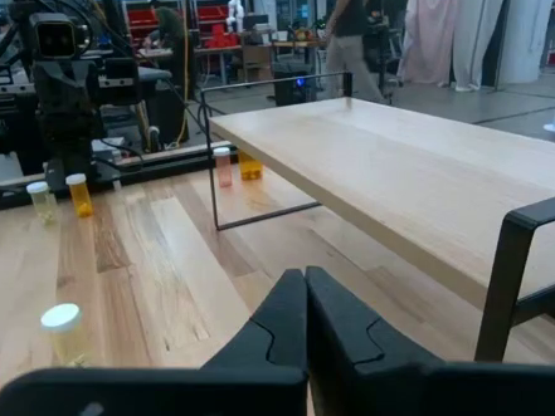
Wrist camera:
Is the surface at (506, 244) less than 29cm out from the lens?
yes
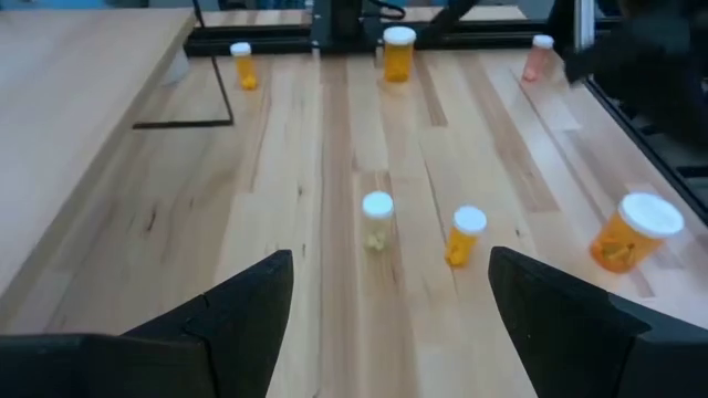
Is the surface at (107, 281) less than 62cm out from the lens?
yes
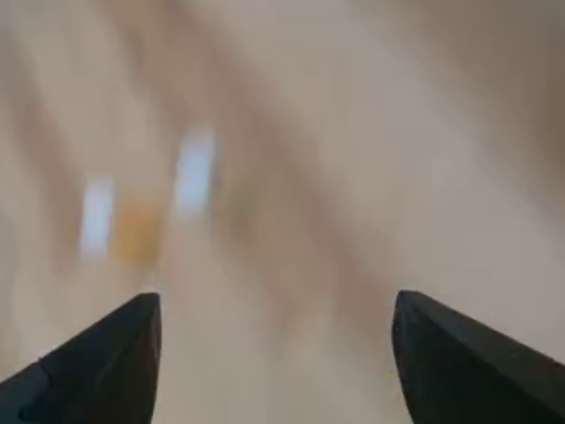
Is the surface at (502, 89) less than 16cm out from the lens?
no
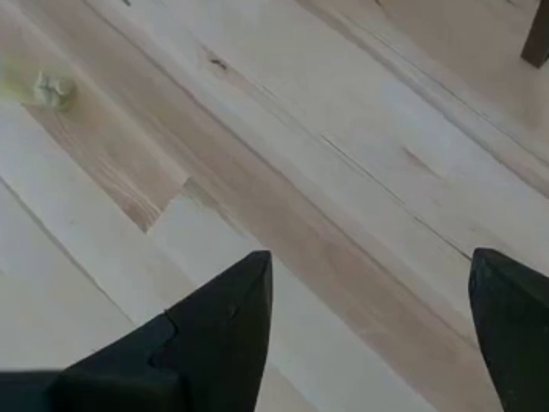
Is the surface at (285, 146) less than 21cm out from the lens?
no
